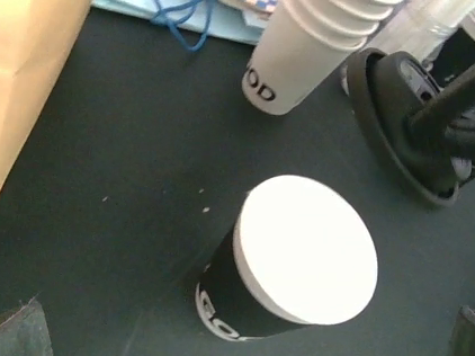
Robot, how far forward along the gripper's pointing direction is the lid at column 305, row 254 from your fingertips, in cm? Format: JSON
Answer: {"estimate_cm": 13.1}
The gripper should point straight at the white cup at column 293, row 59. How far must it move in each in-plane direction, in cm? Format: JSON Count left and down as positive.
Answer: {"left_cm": -3.4, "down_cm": -0.1}
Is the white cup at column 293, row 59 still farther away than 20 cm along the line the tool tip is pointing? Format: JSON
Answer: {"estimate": true}
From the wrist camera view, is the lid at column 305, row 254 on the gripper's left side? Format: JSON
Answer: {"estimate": false}
